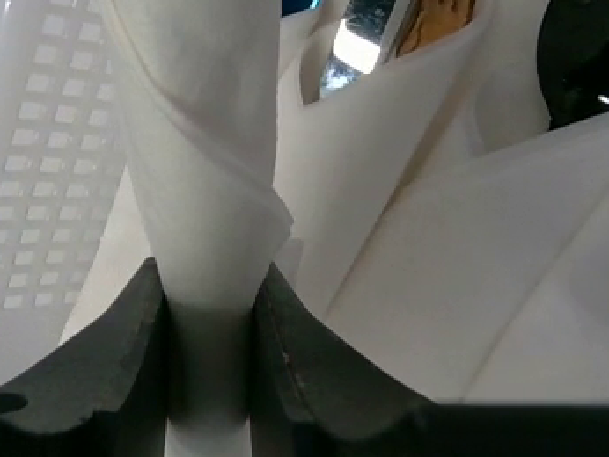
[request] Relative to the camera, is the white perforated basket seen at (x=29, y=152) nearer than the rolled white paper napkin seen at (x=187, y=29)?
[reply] no
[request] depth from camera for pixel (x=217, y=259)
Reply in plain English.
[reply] I'd estimate 4.5 inches.
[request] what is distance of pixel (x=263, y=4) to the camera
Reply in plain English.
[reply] Looks like 4.0 inches.
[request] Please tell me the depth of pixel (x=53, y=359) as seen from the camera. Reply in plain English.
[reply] 3.5 inches.
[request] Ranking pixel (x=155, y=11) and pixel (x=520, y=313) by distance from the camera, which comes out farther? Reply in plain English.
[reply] I'd go with pixel (x=520, y=313).
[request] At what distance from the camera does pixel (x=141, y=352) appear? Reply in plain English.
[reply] It's 3.6 inches away.
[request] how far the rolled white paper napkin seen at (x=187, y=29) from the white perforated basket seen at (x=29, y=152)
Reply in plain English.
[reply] About 6.5 inches apart.
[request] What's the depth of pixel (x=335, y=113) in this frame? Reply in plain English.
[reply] It's 8.2 inches away.
